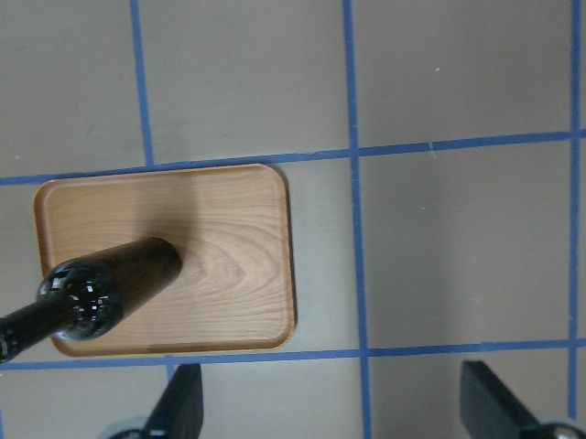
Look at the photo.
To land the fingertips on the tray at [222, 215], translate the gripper 99 mm left, 28 mm up and 348 mm forward.
